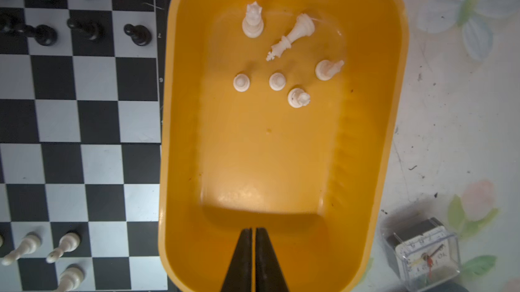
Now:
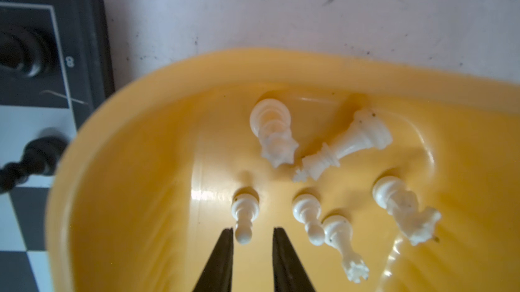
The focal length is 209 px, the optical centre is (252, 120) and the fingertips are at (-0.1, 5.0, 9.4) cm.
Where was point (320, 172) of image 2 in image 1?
[281, 52]
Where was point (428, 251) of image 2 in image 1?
[350, 101]
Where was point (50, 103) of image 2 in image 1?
[145, 9]
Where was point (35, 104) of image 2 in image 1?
[138, 10]
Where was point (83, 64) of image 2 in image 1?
out of view
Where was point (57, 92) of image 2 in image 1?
[150, 3]
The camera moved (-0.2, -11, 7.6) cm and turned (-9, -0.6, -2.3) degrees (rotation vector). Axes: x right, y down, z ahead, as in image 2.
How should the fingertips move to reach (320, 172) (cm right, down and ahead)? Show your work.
In image 1: (281, 52)
Lens distortion: small
Corrected for the turn = (281, 52) rotated by (9, 0.6, 2.3) degrees = (289, 15)
Parallax in y = 15 - 172 = -157 px
Pixels from centre = 15 - 120 = -105 px
Depth = (focal length * move down - pixels from centre * move ahead) / parallax = (209 * (-11) - (-105) * 7.6) / (-157) = (-2299 - (-798)) / (-157) = -1501 / (-157) = 9.6 cm
Right of the camera = (x - centre x) * depth / focal length = (320 - 252) * 9.6 / 209 = 3.1 cm
Down from the camera = (y - centre y) * depth / focal length = (172 - 120) * 9.6 / 209 = 2.4 cm
From the fingertips = (right, down, depth) - fingertips = (3.1, 2.4, 9.6) - (-0.1, 5.0, 9.4) = (3.2, -2.6, 0.2) cm
Would the fingertips close on that exact spot? no
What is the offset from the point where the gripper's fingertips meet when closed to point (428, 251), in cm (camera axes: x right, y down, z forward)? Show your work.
In image 1: (350, 101)
Lens distortion: small
Corrected for the turn = (350, 101) rotated by (9, 0.6, 2.3) degrees = (357, 71)
Parallax in y = 71 - 251 = -180 px
Pixels from centre = 71 - 120 = -49 px
Depth = (focal length * move down - pixels from centre * move ahead) / parallax = (209 * (-11) - (-49) * 7.6) / (-180) = (-2299 - (-372.4)) / (-180) = -1926.6 / (-180) = 10.7 cm
Right of the camera ≈ 9.0 cm
Down from the camera ≈ 6.3 cm
From the fingertips = (right, down, depth) - fingertips = (9.0, 6.3, 10.7) - (-0.1, 5.0, 9.4) = (9.1, 1.3, 1.3) cm
Would the fingertips close on that exact spot? no
